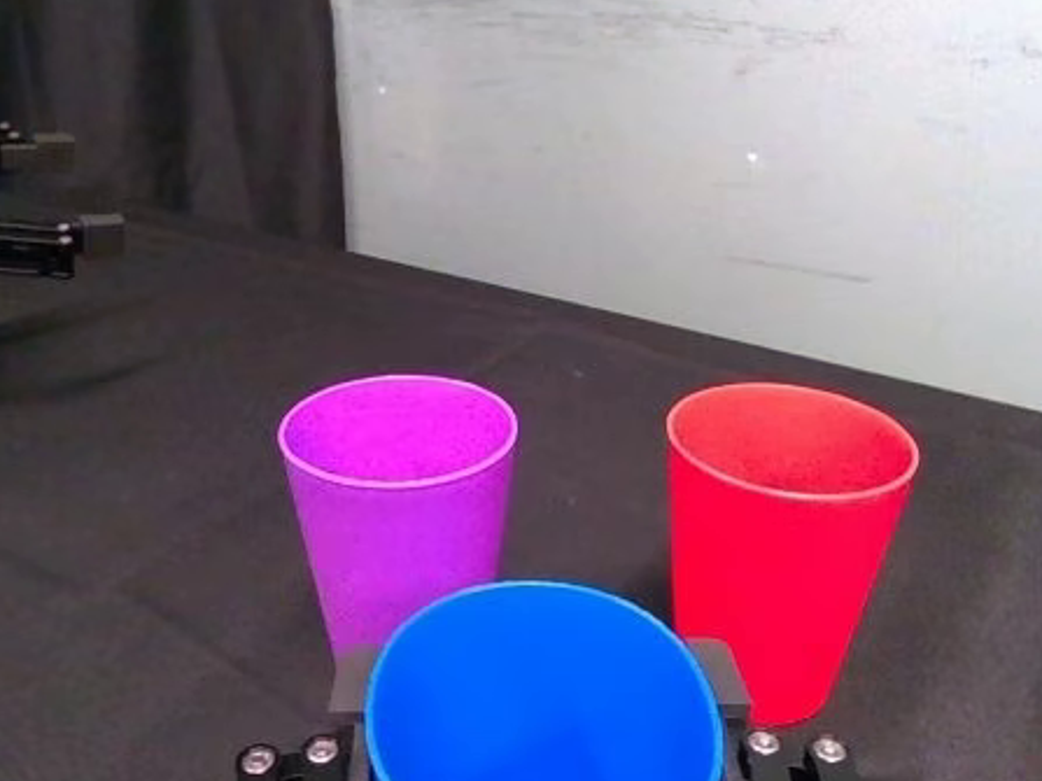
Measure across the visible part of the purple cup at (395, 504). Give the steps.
Real size ≈ 5.5 cm
Edges: (302, 528), (508, 477)
Size in the image = √((508 - 302)² + (528 - 477)²) = 212 px
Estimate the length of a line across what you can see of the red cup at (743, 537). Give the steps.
Real size ≈ 5.4 cm
Edges: (671, 509), (871, 587)
Size in the image = √((871 - 671)² + (587 - 509)²) = 215 px
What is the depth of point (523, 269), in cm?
93.6
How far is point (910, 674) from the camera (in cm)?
27.6
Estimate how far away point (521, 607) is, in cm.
17.8
